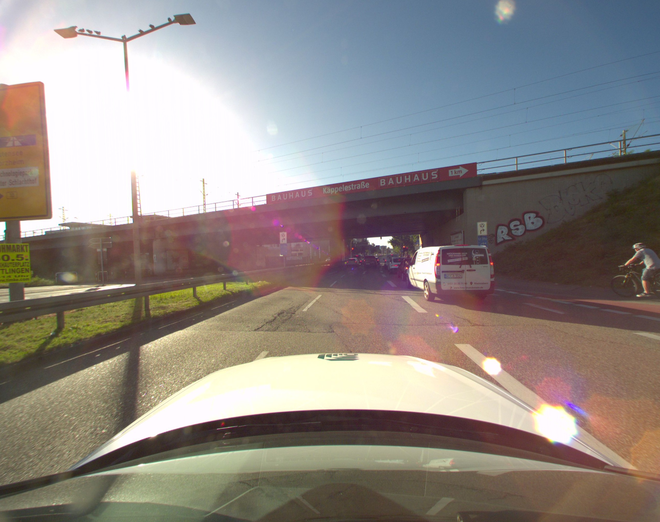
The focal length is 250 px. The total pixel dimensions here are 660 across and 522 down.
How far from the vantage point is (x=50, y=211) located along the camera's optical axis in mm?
5710

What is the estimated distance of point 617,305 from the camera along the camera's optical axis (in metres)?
6.42

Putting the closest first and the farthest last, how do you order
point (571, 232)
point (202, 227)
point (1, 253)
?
point (571, 232)
point (202, 227)
point (1, 253)

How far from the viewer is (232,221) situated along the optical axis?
28105mm

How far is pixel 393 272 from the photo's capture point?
2147 cm

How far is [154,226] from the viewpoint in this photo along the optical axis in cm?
3177

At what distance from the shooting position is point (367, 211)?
22.5 m

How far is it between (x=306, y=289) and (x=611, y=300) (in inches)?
397

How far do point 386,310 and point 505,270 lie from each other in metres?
11.2

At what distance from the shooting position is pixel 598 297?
7628mm

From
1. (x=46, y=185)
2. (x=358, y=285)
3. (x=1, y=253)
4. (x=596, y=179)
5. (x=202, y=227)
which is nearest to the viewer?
(x=46, y=185)

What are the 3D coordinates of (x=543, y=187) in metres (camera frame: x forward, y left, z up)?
(16.37, -13.85, 4.73)

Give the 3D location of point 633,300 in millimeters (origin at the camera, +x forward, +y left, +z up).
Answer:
(6939, -8388, -1130)

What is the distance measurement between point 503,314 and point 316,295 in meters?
5.90

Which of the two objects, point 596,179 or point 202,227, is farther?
point 202,227

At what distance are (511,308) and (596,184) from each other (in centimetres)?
1566

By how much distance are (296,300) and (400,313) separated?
3.51 metres

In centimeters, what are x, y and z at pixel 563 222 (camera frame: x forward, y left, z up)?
(1423, -1322, 212)

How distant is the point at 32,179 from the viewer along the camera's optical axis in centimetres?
566

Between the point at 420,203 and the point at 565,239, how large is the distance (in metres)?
9.91

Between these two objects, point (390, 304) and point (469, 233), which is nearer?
point (390, 304)

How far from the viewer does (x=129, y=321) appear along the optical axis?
209 inches

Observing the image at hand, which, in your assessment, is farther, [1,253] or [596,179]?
[1,253]
